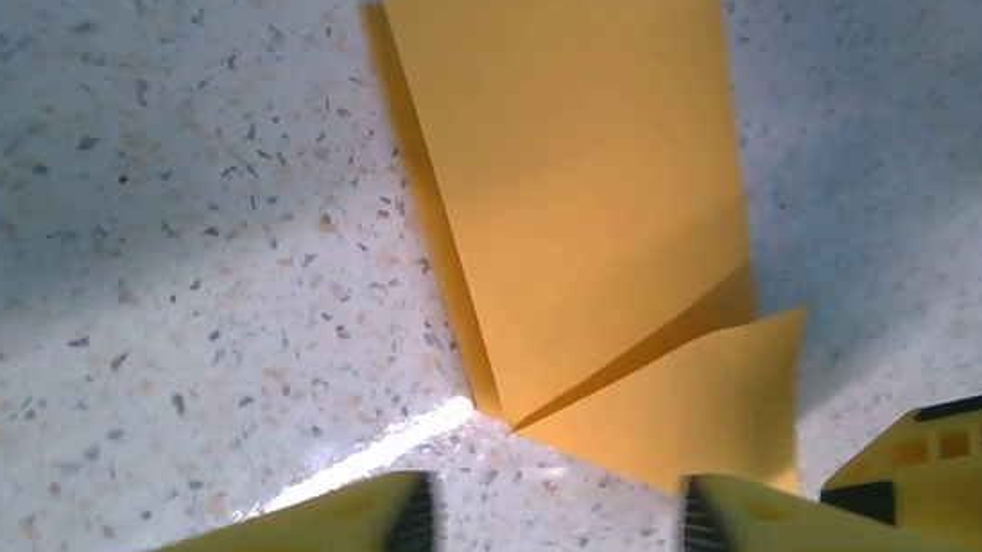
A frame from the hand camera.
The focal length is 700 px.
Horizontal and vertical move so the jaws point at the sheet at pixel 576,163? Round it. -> Shift 0 cm to the right and 1 cm up.
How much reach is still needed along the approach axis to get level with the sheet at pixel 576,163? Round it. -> 10 cm.
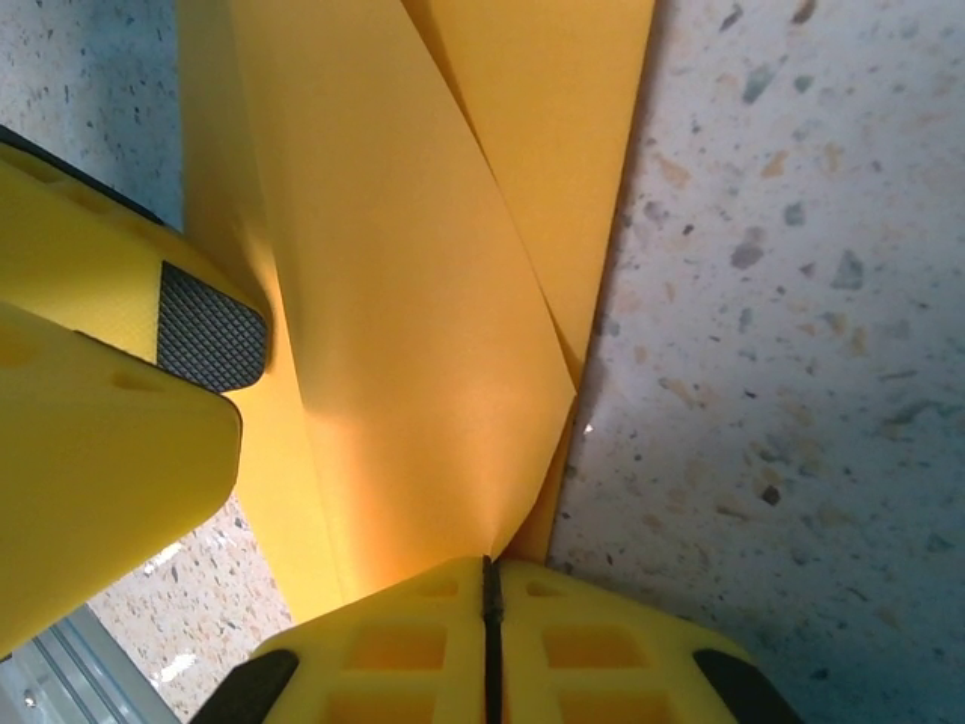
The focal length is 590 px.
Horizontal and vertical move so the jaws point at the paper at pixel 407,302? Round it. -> Shift 1 cm to the left and 4 cm up.
